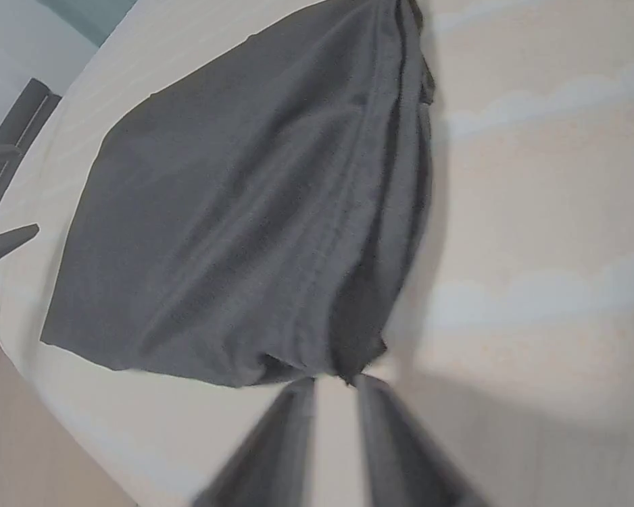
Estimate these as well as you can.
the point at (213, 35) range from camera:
32.7 cm
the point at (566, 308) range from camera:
8.9 cm
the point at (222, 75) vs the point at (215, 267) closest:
the point at (215, 267)
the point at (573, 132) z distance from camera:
10.3 cm
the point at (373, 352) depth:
10.8 cm
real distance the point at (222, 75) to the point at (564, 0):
19.2 cm
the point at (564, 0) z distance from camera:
11.8 cm
